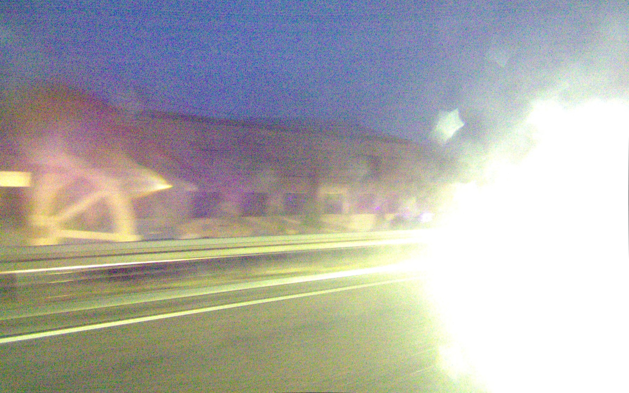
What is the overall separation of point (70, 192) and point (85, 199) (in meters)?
1.25

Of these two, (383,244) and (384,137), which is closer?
(383,244)

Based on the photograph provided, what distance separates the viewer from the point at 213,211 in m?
33.7

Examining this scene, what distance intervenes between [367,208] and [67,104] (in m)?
33.5

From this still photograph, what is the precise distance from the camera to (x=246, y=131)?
34971 mm

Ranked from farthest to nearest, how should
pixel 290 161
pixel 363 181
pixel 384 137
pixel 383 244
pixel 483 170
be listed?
pixel 483 170, pixel 384 137, pixel 363 181, pixel 290 161, pixel 383 244

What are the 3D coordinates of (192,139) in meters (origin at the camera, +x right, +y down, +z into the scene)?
(-12.51, -5.79, 32.47)

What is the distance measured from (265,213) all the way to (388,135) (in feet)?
67.1

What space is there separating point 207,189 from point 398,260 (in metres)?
29.0

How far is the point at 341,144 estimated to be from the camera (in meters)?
40.6

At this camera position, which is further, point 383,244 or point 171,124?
point 171,124

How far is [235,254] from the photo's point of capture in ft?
18.9

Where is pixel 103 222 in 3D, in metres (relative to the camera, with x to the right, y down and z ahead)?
(-19.43, 2.03, 29.35)

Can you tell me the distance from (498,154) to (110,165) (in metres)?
56.7

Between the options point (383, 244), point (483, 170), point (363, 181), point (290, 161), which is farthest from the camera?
point (483, 170)

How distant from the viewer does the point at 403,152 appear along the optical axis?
1787 inches

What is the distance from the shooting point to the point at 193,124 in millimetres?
32539

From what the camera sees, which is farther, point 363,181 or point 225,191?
point 363,181

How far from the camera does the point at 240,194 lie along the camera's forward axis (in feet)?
115

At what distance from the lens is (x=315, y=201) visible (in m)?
39.2

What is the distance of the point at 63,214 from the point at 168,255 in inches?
1183

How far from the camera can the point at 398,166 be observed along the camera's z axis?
1769 inches

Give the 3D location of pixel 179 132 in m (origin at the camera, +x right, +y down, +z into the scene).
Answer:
(-13.63, -6.34, 31.90)
